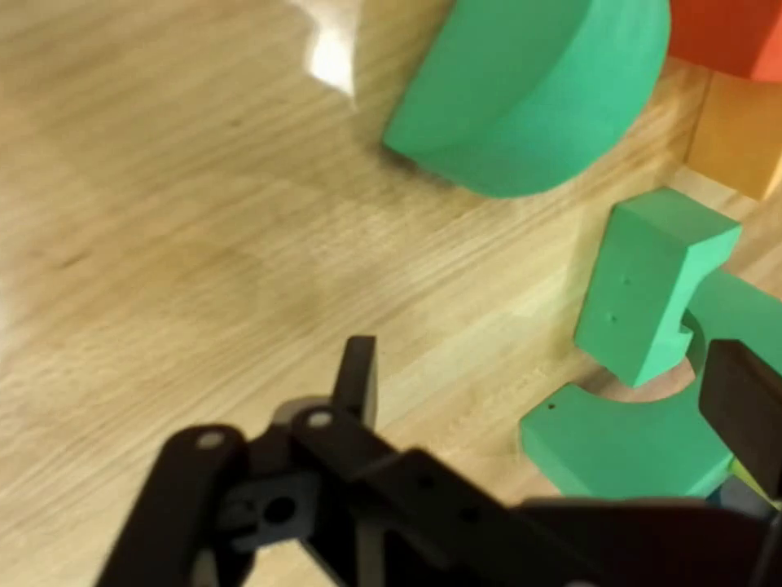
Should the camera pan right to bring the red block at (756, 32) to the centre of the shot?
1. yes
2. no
1. yes
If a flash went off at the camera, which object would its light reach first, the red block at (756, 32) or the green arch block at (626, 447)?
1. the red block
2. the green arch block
1. the red block
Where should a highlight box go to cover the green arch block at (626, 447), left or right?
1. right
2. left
1. right
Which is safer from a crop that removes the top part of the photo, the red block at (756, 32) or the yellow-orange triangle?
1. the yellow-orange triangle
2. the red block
1. the yellow-orange triangle
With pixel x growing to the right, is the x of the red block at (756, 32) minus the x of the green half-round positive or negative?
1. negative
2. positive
2. positive
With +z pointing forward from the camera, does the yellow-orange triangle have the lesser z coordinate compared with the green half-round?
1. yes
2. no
2. no
